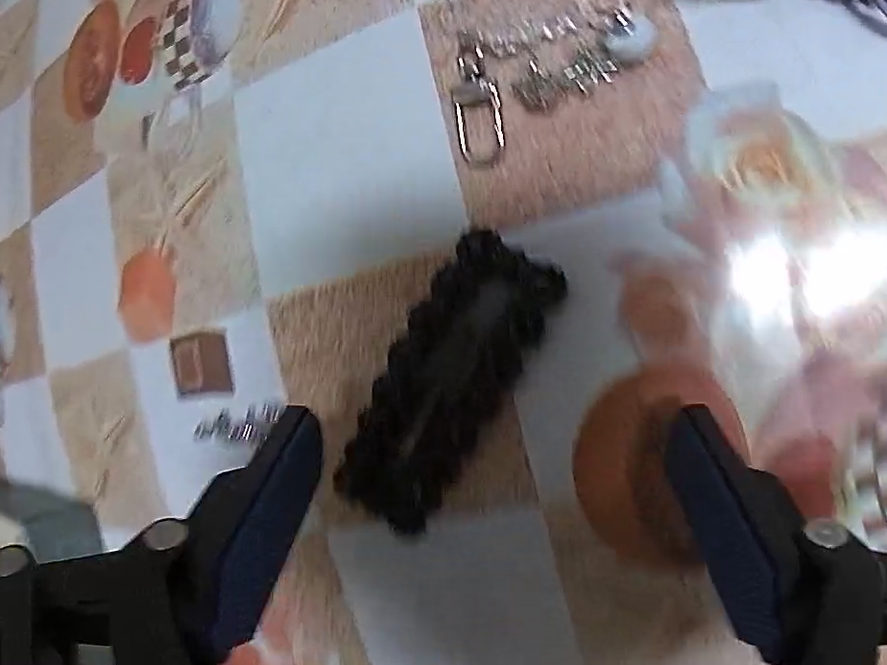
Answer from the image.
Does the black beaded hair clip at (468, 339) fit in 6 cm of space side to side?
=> Yes
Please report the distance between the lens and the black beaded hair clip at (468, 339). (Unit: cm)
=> The camera is 13.5 cm from the black beaded hair clip at (468, 339).
